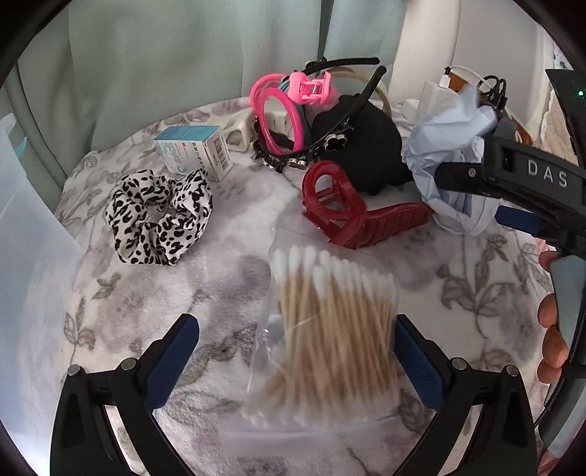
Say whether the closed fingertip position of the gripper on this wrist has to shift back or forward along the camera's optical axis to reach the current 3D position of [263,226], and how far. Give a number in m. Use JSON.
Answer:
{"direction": "forward", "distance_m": 0.023}

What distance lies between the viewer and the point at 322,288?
8.6 centimetres

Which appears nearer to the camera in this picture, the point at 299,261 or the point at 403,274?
the point at 299,261

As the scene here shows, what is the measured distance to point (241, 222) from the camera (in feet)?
0.52

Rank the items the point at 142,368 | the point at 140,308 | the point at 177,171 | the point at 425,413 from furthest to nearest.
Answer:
the point at 177,171
the point at 140,308
the point at 425,413
the point at 142,368

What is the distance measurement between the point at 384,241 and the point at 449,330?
7.5cm

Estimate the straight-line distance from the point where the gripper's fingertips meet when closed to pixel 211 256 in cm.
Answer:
6.3

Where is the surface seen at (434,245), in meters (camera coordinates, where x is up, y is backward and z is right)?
(0.005, -0.140, 0.104)

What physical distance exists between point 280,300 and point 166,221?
0.09 meters

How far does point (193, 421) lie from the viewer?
8.8 cm

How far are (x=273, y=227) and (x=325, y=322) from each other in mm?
87

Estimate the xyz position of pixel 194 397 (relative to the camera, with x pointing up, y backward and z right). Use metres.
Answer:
(-0.080, -0.096, -0.053)

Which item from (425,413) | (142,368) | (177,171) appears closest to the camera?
(142,368)

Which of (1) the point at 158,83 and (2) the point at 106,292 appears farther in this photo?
(1) the point at 158,83

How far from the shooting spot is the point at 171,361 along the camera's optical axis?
74mm

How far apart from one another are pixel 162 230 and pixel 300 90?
0.454 feet

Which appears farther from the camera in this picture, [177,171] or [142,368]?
[177,171]

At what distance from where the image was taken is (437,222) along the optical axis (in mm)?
148

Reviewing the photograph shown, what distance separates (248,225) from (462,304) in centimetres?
15.9

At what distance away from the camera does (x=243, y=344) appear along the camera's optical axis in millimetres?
113

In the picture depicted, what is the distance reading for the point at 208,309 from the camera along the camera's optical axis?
12.4cm

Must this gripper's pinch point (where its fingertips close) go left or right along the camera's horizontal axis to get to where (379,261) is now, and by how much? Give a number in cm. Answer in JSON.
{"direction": "right", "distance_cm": 5.7}

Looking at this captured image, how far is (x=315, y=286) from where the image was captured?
0.284 feet

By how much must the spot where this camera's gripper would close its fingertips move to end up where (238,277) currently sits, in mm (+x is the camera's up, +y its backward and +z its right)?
(19, -4, -32)

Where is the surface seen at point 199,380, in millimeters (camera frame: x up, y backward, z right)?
(-72, -101, -51)

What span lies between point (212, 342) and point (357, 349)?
0.08 metres

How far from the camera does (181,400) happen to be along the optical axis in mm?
94
